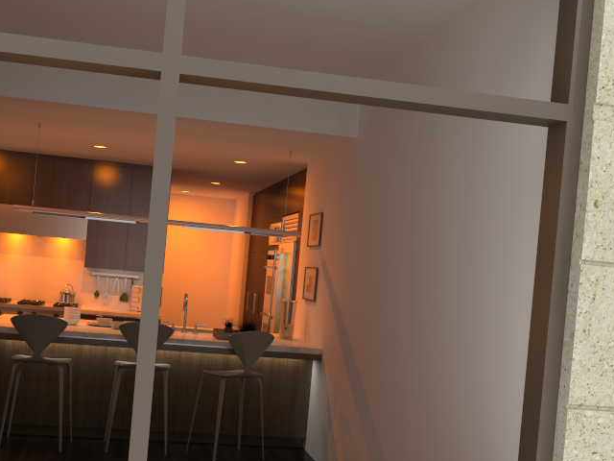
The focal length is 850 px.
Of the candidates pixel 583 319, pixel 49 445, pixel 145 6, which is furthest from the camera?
pixel 49 445

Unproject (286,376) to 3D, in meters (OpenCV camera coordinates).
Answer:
(-0.18, 1.26, 7.25)

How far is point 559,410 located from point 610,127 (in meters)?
1.07

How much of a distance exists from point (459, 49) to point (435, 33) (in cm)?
45

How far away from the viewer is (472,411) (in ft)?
13.0

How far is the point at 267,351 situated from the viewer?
6921 millimetres

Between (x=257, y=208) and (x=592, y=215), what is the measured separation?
8.67 m

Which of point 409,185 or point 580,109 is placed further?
point 409,185

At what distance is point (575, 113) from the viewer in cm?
325

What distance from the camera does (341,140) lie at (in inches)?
266

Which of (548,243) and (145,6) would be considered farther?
(145,6)

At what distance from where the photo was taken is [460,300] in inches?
167

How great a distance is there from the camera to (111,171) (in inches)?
379

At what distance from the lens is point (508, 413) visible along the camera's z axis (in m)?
3.59

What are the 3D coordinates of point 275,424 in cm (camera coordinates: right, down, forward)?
(-27, 166, 722)

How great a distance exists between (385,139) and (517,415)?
2.71 metres

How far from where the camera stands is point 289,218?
30.5 ft

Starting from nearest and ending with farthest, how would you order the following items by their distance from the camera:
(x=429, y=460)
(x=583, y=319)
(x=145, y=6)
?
(x=583, y=319)
(x=429, y=460)
(x=145, y=6)

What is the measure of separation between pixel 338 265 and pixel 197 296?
7.16m

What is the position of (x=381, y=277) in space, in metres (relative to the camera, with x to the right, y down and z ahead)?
(0.49, 0.31, 5.59)

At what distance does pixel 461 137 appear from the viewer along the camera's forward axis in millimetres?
4455

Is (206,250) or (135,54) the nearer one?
(135,54)

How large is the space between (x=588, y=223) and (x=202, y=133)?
170 inches
